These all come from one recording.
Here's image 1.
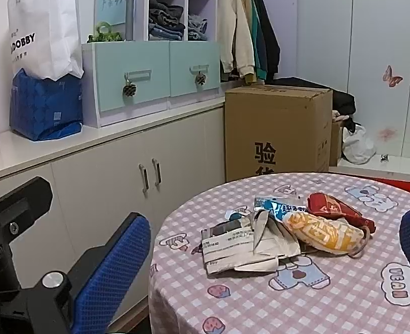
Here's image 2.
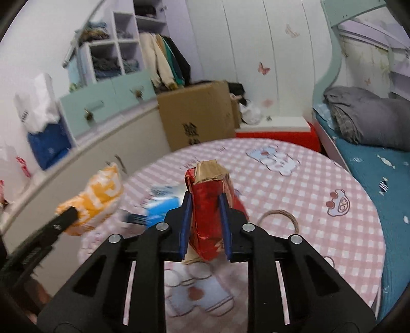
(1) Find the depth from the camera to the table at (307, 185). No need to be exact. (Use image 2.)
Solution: 248 millimetres
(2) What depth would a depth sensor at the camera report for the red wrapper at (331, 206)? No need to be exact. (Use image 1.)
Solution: 489 millimetres
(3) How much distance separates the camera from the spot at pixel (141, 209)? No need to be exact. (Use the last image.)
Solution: 285 millimetres
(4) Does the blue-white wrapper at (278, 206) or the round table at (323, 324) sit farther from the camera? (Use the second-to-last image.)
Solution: the blue-white wrapper
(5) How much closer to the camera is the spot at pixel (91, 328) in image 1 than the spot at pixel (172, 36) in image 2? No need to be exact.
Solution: 1191 millimetres
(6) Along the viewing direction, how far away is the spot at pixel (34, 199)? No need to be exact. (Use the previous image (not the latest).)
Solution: 137 millimetres
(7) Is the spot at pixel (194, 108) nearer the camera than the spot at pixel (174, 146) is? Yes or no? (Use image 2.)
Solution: yes
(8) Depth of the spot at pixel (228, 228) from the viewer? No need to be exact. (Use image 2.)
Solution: 78 millimetres
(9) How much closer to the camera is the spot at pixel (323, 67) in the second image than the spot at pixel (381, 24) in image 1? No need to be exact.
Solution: 462 millimetres
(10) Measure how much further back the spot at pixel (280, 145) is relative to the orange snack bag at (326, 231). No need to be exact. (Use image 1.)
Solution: 904 millimetres
